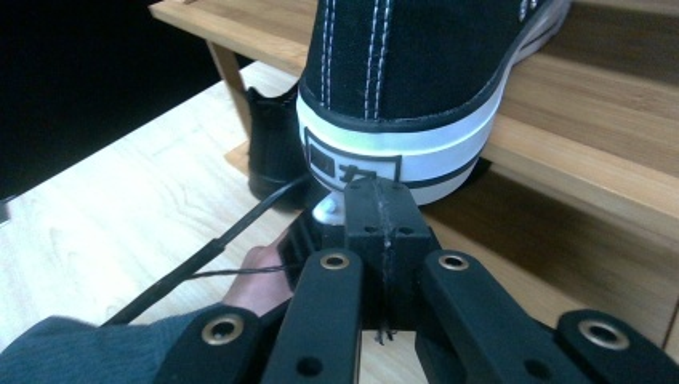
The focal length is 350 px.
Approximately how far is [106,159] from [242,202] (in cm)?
23.2

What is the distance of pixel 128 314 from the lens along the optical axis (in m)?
0.24

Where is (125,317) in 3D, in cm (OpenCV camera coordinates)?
(-14.6, 8.6, 23.6)

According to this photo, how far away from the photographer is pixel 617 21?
0.678ft

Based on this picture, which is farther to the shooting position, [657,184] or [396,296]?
[657,184]

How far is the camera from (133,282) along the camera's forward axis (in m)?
0.34

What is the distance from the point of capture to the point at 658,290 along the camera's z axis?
0.28 meters

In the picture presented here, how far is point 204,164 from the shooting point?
445 mm

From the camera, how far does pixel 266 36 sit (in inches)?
9.27

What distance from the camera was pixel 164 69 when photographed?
23.19 inches

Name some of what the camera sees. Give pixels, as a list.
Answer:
- cable [208,248]

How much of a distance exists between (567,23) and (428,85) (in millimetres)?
156

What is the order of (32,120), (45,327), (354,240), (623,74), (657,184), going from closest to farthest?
(354,240), (657,184), (623,74), (45,327), (32,120)

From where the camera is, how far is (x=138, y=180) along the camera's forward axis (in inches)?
17.29

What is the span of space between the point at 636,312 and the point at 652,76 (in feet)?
0.64

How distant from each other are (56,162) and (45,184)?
0.434 ft

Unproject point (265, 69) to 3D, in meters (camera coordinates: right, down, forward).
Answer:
(-0.125, -0.207, 0.589)

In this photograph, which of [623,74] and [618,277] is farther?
[618,277]
